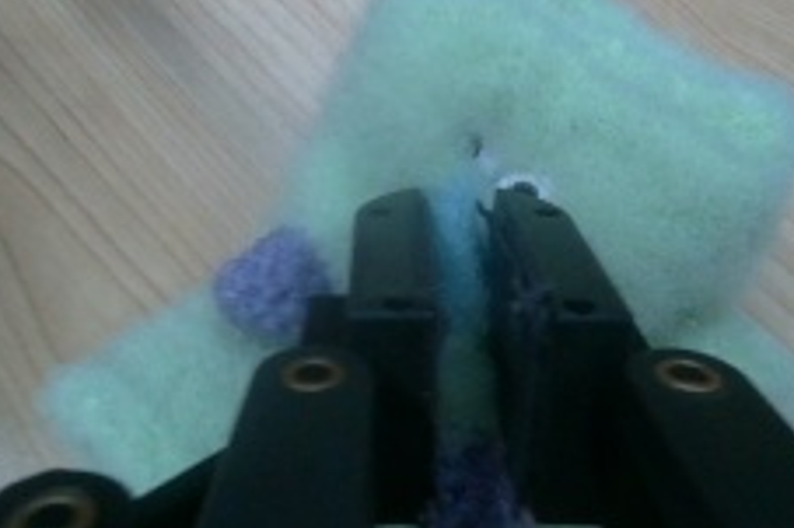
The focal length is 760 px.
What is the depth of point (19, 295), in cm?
14.1
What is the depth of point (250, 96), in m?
0.163
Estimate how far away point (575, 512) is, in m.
0.075
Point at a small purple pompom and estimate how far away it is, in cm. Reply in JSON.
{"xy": [271, 281], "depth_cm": 8.9}
